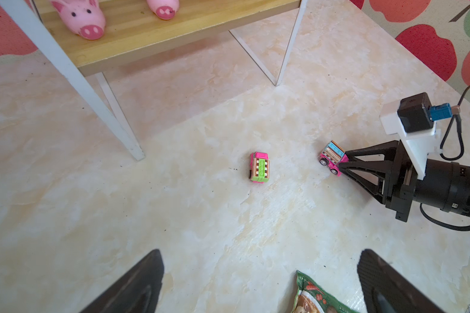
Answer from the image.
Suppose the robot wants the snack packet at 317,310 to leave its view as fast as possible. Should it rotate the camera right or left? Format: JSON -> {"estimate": "left"}
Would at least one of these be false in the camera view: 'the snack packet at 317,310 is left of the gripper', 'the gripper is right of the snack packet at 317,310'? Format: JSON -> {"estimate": "yes"}
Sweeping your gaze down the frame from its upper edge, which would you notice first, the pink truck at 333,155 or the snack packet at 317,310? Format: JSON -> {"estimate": "the pink truck"}
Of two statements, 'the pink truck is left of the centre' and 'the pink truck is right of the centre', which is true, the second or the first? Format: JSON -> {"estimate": "the second"}
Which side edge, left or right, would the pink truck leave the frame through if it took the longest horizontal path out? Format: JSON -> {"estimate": "left"}
